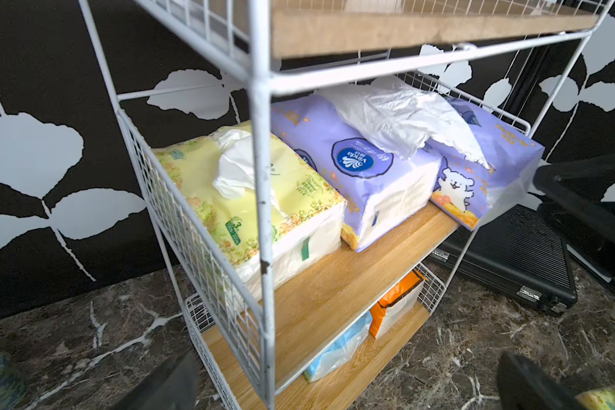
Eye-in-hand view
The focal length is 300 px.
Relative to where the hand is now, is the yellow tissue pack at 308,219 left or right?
Left.
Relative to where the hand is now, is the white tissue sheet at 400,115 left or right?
Right.
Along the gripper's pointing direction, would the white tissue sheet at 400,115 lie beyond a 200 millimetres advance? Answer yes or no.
No.
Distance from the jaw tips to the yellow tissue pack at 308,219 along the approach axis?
0.105 metres.
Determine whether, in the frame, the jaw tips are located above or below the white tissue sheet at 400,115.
Below.
